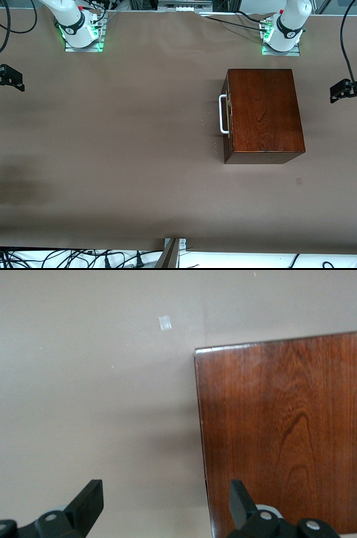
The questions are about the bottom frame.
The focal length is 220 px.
Prompt: What direction, left or right, puts the gripper in line with the polished lid seen at (279, 432)?
[A] right [B] left
Response: [A]

Prompt: What's the approach distance from the fingertips to the polished lid seen at (279, 432)?
[A] 328mm [B] 96mm [C] 178mm
Response: [C]

Prompt: What's the image-vertical offset of the polished lid seen at (279, 432) from the gripper's line in the wrist camera?
Response: 6mm up

